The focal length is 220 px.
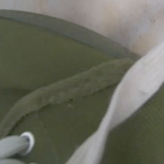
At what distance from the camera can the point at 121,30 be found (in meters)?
0.100

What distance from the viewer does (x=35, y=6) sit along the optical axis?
0.125 meters

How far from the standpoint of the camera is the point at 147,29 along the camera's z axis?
0.308 ft

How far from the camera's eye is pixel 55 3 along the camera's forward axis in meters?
0.117
